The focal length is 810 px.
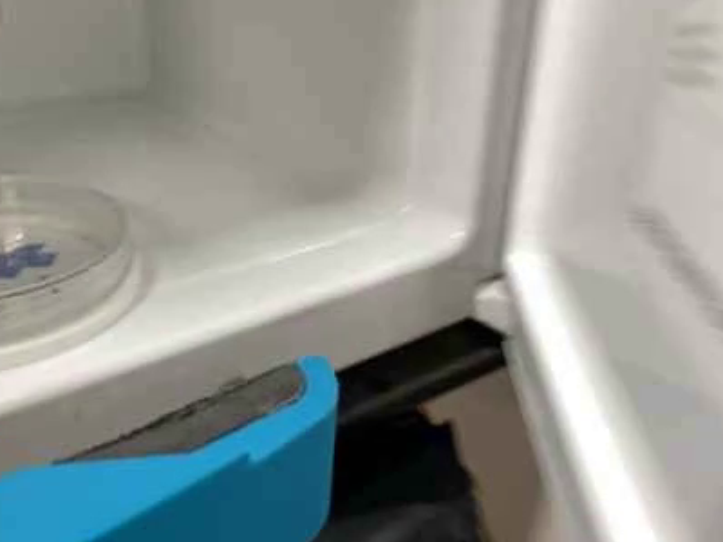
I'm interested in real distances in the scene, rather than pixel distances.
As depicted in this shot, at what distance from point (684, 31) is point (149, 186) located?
0.237m

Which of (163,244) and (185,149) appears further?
(185,149)

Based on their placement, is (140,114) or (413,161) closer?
(413,161)

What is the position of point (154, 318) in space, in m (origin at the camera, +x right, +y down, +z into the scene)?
(-0.064, 0.015, 0.247)

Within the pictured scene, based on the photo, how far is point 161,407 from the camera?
0.787 feet

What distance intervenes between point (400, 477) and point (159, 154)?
0.630ft

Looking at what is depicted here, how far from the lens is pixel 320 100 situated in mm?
358

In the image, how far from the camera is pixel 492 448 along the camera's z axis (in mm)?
352

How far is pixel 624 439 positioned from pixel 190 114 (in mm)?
314

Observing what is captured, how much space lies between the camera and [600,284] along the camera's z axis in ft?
0.722

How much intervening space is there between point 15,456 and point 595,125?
0.599 feet

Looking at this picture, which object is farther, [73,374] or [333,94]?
[333,94]

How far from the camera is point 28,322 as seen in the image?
23.3cm

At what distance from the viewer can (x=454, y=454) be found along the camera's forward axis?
311 mm

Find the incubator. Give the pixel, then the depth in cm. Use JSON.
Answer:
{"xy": [284, 15], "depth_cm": 36.4}

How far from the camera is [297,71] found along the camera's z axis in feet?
1.198

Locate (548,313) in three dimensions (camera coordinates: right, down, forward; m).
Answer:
(0.056, 0.013, 0.248)

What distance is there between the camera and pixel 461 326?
0.328 m

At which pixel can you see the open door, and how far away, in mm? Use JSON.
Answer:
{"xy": [718, 306], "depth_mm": 149}
